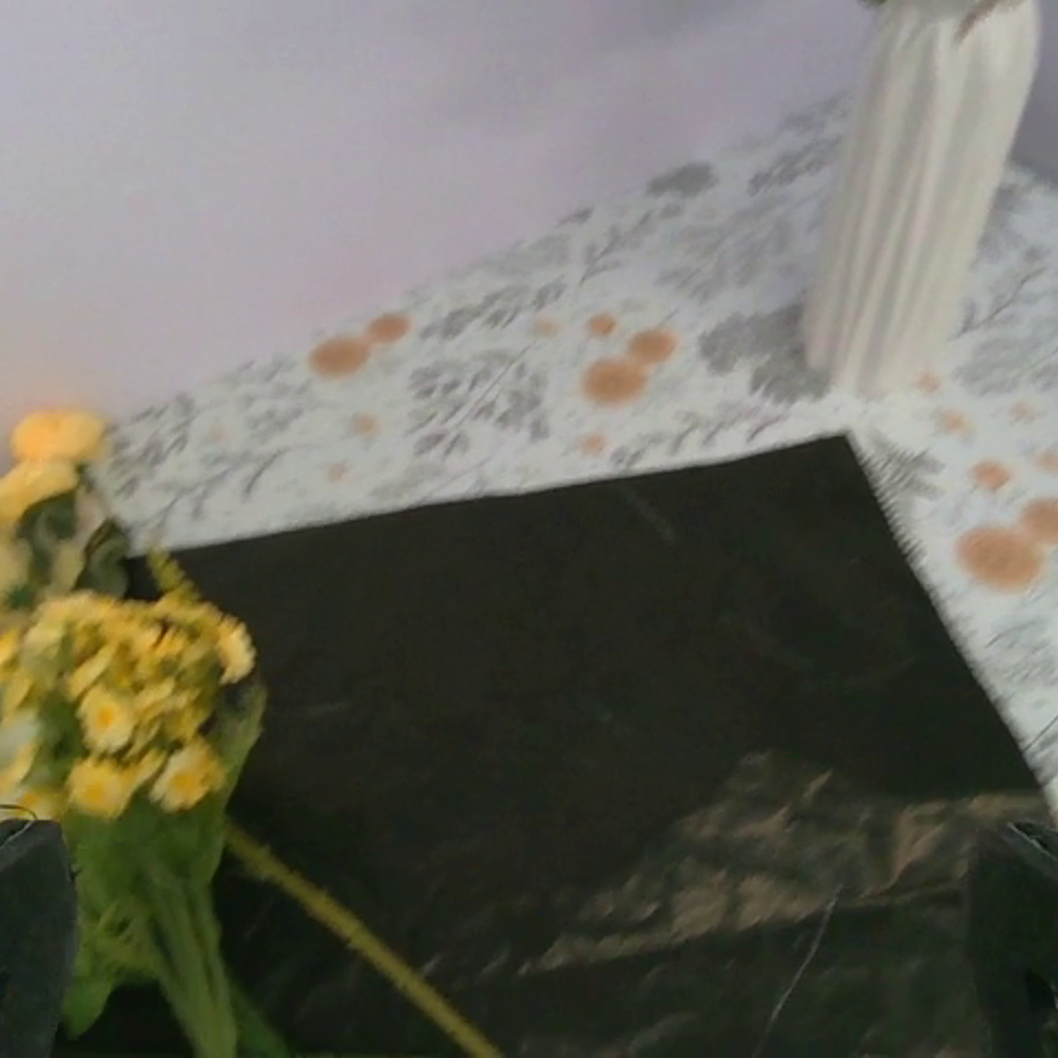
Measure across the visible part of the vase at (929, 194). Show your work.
Actual span: about 7.8 cm
Opposite edges: (840, 170), (991, 211)
Span in pixels = sqrt((991 - 840)^2 + (211 - 170)^2) = 156 px
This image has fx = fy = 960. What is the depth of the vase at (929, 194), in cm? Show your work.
Depth = focal length * actual span / span in pixels = 960 * 7.8 / 156 = 48.0 cm
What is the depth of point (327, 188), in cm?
58.2
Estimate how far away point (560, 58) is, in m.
0.613
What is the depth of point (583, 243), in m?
0.683
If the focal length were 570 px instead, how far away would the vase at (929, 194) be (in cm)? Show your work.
Depth = focal length * actual span / span in pixels = 570 * 7.8 / 156 = 28.5 cm
